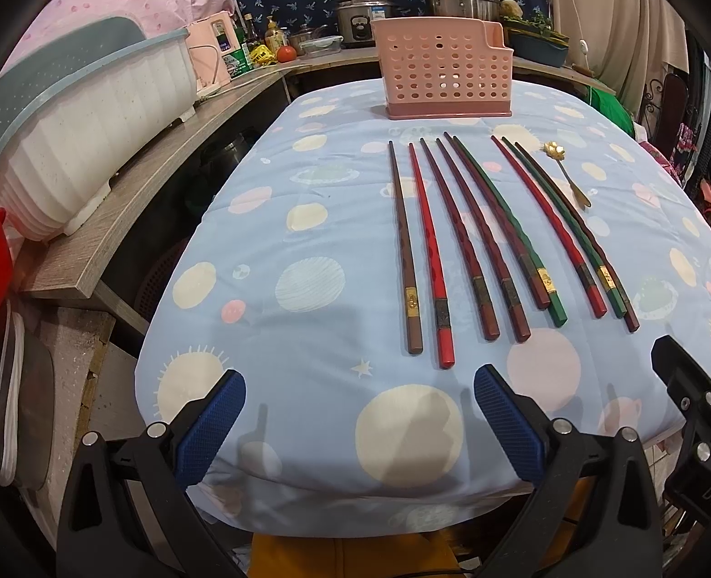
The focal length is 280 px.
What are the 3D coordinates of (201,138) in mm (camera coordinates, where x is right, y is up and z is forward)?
(-202, 196, 287)

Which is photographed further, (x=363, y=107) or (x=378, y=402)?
(x=363, y=107)

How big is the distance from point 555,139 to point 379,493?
40.1 centimetres

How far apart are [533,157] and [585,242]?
0.437 ft

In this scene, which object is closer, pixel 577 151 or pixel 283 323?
pixel 283 323

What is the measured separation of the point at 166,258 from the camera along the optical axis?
0.546m

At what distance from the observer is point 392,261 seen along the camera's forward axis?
0.181 metres

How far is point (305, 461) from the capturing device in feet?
0.390

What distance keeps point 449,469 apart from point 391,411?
42 millimetres

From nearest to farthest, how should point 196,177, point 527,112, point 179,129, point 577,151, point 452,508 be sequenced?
point 452,508 < point 577,151 < point 527,112 < point 179,129 < point 196,177

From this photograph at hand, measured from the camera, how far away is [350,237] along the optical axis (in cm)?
20.2

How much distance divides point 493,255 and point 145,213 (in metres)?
0.704

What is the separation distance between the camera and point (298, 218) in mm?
226

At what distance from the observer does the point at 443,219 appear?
0.196m

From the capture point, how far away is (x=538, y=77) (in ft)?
1.883

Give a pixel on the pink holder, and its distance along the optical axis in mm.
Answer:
(443,73), 262 mm

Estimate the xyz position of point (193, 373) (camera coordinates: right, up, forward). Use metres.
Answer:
(-0.107, -0.056, 0.157)

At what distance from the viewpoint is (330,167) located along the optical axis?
0.878 ft
